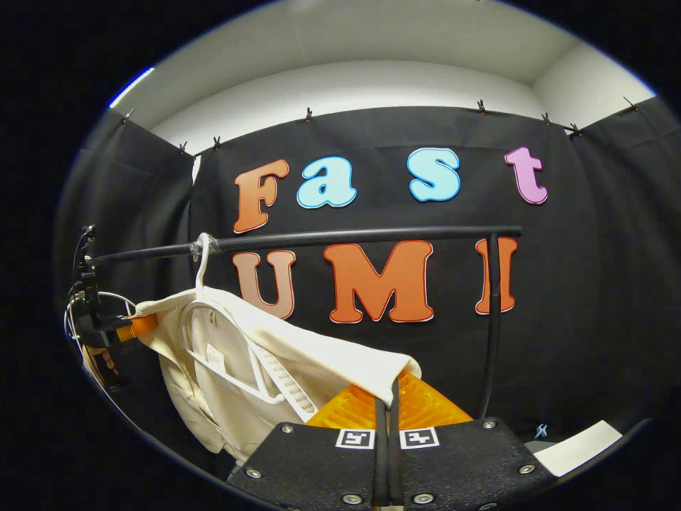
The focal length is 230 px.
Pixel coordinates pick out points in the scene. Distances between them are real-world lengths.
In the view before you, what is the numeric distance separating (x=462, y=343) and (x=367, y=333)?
373 mm

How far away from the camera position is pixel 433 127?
0.81m

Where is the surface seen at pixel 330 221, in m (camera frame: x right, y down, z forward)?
(-0.044, -0.152, 0.900)

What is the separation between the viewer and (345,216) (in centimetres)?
88.6

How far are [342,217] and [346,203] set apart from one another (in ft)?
0.22

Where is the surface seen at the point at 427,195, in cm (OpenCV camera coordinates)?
(32.2, -26.3, 78.6)

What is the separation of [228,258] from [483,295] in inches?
41.61

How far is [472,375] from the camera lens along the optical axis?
67.6 cm

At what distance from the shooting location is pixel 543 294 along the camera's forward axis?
608 millimetres

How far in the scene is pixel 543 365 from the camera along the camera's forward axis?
57.2cm

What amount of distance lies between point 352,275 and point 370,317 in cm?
19.2

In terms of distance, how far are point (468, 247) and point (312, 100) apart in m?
1.26

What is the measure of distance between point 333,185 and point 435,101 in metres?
0.81

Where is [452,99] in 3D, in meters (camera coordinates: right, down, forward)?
(0.565, -1.019, 0.864)

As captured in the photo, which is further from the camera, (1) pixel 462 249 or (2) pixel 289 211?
(2) pixel 289 211

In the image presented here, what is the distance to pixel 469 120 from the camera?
762 mm

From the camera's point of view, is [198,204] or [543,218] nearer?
[543,218]

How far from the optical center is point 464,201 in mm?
738

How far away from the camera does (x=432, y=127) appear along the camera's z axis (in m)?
0.81

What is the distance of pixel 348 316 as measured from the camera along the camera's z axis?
0.82 metres

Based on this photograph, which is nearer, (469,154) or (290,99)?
(469,154)
